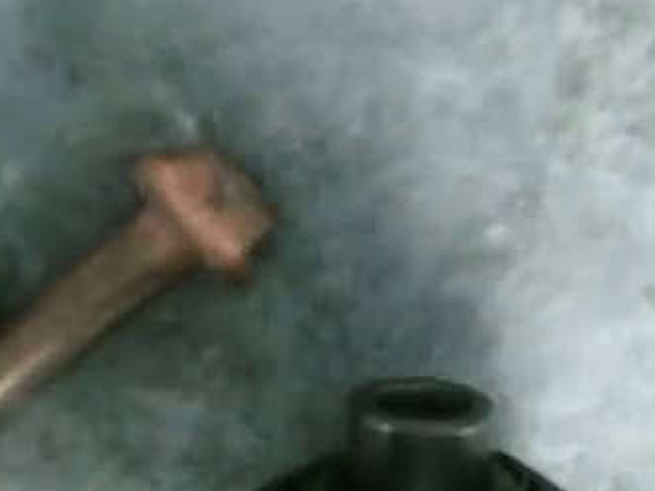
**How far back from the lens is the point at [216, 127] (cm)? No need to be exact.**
12

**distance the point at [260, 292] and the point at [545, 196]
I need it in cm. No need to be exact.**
4

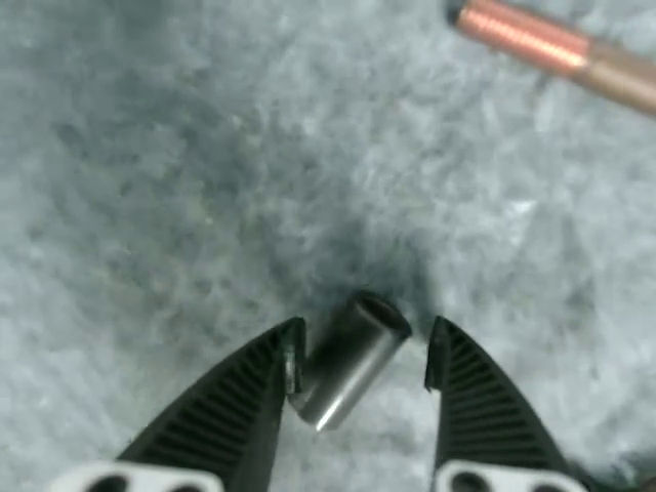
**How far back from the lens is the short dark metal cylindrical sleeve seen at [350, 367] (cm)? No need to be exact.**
12

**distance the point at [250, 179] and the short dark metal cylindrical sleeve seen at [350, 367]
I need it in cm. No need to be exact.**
5

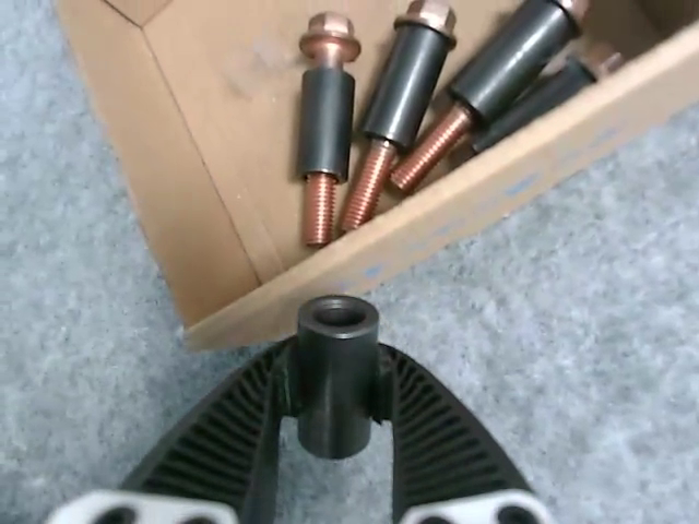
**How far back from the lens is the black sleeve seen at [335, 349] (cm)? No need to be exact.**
11

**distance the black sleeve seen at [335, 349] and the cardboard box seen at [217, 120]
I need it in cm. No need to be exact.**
12

